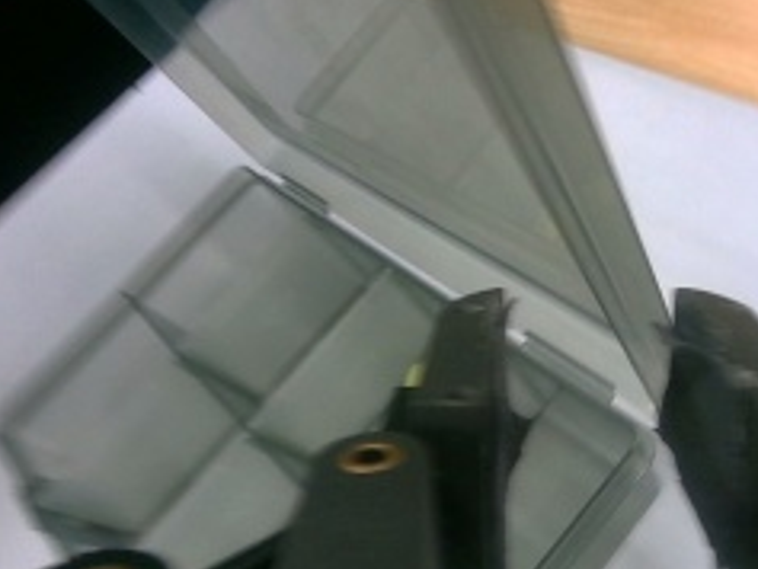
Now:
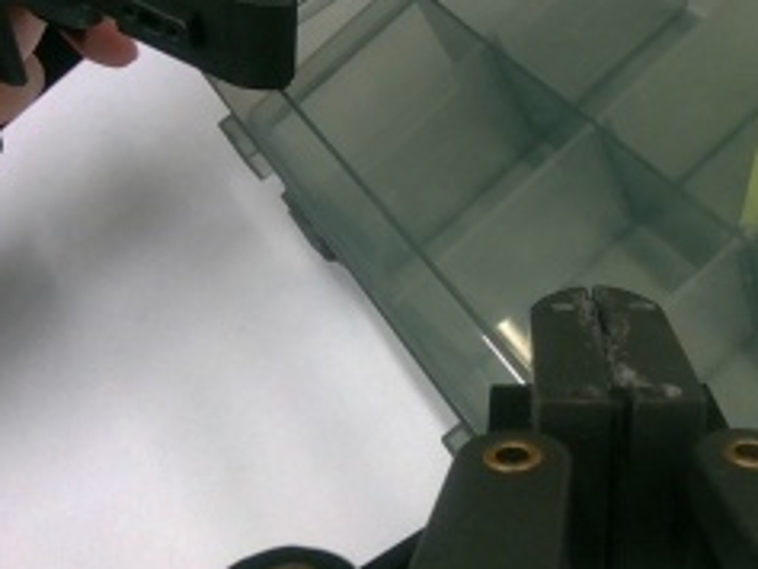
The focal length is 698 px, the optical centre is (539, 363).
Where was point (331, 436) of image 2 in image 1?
out of view
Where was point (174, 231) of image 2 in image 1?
out of view
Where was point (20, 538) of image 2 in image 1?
out of view
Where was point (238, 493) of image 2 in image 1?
out of view
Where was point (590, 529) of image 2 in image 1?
on the gripper
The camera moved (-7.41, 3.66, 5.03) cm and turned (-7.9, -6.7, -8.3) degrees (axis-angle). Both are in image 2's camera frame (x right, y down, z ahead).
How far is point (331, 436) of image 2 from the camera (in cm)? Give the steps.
Match in image 1: out of view, so can't triangulate
Depth by eye: about 20.7 cm
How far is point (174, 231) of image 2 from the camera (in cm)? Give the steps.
Match in image 1: out of view, so can't triangulate
Depth by eye: about 27.3 cm
